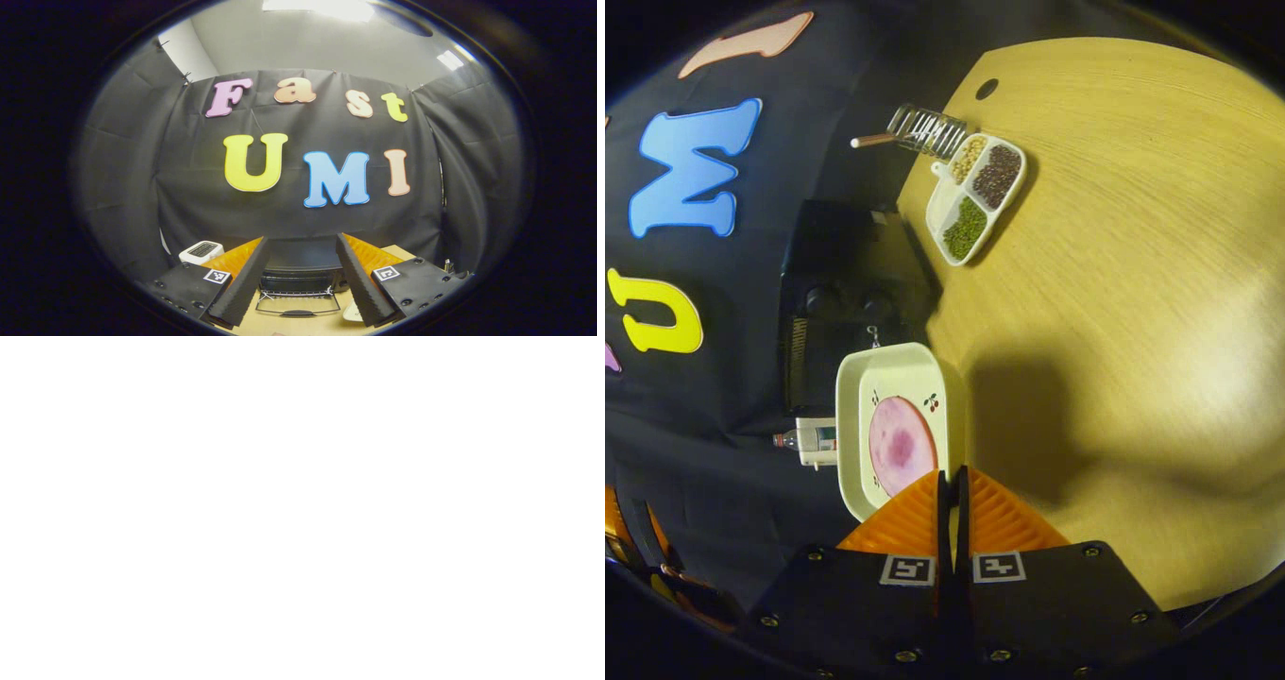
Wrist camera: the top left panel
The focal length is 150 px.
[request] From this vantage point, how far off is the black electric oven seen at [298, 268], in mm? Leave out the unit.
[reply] 372
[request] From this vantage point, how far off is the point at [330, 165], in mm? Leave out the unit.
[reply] 754
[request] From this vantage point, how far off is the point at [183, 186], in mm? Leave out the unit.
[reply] 656
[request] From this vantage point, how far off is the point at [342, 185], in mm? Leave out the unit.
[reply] 740
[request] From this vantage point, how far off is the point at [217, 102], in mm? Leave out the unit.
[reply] 794
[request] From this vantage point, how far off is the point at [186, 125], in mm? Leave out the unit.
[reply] 726
